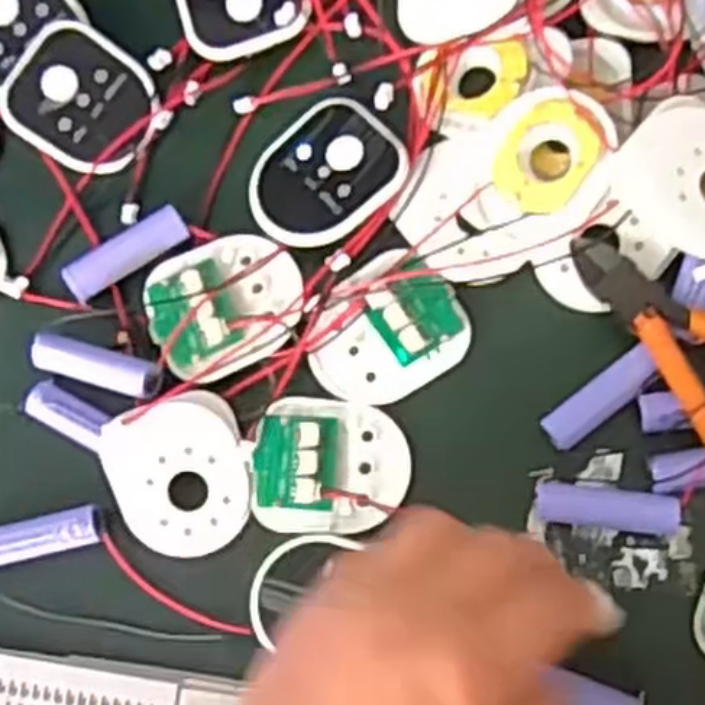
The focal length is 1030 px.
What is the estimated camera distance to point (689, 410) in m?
0.35

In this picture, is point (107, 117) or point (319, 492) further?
point (107, 117)

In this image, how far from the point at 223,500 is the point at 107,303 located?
0.303 feet

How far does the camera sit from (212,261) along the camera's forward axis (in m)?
0.40

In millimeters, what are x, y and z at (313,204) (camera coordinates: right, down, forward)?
(-14, -54, 390)

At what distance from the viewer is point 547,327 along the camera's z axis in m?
0.38

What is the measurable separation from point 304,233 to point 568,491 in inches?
5.33

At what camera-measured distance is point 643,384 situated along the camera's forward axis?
360 mm

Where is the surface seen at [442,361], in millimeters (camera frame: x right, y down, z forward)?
(34, 4, 381)

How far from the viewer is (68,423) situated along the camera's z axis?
0.38 m

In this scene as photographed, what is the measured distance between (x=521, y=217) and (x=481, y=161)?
0.100 ft

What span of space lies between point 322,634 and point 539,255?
16.7 cm

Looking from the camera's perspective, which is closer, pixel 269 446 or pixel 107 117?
pixel 269 446

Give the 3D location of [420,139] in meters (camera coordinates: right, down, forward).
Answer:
(0.026, -0.080, 0.396)

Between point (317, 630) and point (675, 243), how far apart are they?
18.9 cm

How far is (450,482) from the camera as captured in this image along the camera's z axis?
0.38m

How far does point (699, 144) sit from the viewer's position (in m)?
0.36

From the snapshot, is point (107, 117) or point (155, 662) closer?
point (155, 662)

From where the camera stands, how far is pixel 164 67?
42.0 cm

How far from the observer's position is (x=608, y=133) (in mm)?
366

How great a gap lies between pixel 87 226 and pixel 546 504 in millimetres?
210
